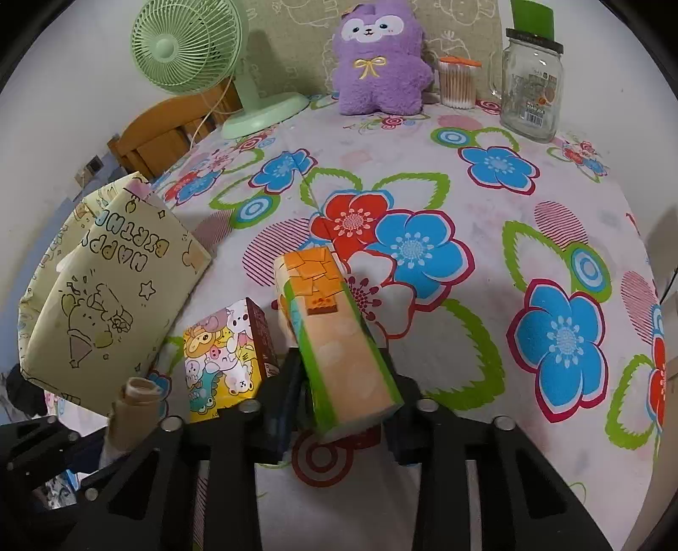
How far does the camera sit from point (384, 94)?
roughly 26.0 cm
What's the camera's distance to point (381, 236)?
roughly 17.0 cm
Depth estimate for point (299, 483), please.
roughly 10.0 cm
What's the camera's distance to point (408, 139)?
roughly 23.8 cm
